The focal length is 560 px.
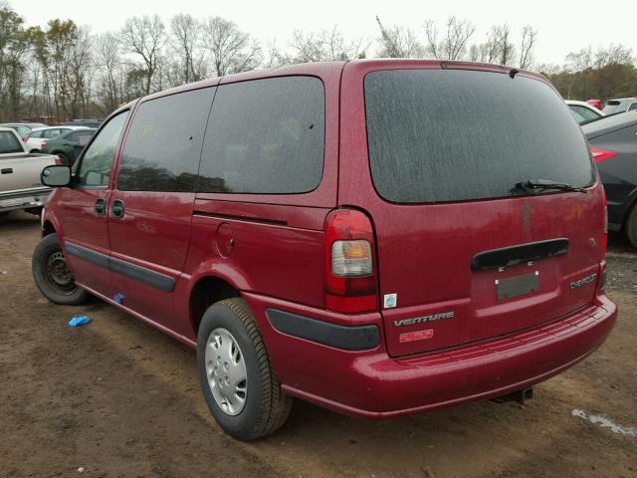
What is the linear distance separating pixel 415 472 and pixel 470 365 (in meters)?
0.67

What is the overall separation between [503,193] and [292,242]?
0.94 meters

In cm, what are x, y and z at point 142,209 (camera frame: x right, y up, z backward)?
(-109, 18, -347)

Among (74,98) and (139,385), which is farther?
(74,98)

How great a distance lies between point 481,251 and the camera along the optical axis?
2.34 m

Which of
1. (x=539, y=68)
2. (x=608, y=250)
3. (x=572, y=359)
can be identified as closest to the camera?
(x=572, y=359)

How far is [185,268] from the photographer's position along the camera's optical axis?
3.10m

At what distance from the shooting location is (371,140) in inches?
88.8

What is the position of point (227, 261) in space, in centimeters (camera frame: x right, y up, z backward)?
(-45, -11, -274)

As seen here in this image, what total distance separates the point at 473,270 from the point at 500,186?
40 cm

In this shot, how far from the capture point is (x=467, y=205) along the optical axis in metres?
2.33

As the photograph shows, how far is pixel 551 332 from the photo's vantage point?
101 inches

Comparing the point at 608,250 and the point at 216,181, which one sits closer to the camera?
the point at 216,181

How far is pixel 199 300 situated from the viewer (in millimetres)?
3139

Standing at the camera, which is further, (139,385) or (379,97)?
(139,385)

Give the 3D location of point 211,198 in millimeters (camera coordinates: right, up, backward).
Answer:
(-549, 207, -2879)

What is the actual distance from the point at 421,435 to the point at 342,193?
1.45 m

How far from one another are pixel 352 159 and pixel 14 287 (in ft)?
16.4

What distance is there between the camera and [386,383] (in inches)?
84.6

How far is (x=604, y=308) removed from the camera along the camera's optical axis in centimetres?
291

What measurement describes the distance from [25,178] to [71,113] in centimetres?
5247

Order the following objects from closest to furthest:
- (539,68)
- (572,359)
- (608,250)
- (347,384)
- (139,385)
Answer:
(347,384) < (572,359) < (139,385) < (608,250) < (539,68)

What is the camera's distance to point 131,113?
13.0 ft
